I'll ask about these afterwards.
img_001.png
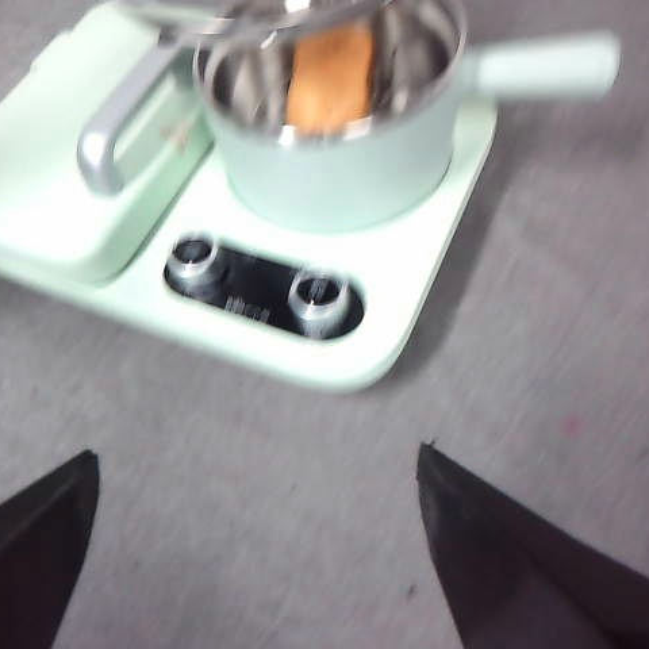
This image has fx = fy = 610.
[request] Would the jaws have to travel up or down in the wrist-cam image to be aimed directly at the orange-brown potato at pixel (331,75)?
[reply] up
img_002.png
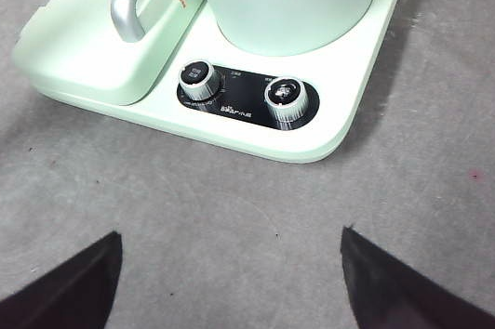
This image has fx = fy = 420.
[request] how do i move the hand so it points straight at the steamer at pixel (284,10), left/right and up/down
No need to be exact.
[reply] right: 4 cm / up: 5 cm
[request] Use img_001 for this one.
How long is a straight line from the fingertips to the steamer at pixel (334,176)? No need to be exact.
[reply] 25 cm
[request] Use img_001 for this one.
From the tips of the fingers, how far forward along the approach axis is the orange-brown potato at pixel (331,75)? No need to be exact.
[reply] 27 cm
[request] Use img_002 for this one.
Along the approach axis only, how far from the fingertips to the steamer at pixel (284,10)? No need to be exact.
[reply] 24 cm
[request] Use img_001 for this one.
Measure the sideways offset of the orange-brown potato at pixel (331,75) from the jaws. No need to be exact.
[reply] right: 4 cm
